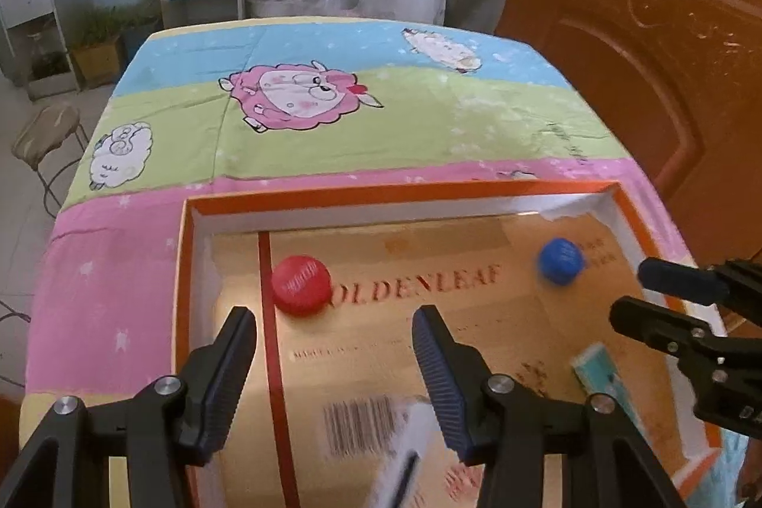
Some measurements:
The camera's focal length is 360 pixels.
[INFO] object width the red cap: 2.8 centimetres
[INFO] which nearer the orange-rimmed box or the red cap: the orange-rimmed box
